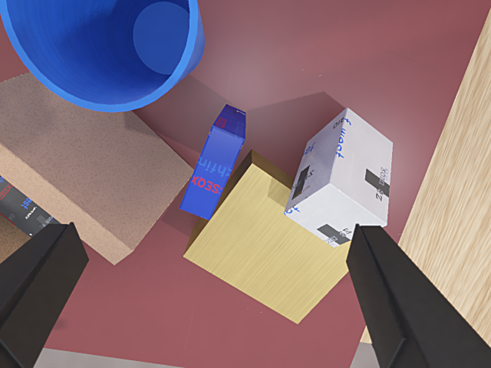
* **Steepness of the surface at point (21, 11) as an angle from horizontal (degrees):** 84
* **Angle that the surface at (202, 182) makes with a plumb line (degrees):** 90
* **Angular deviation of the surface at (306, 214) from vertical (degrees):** 55
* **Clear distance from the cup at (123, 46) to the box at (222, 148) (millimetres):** 22
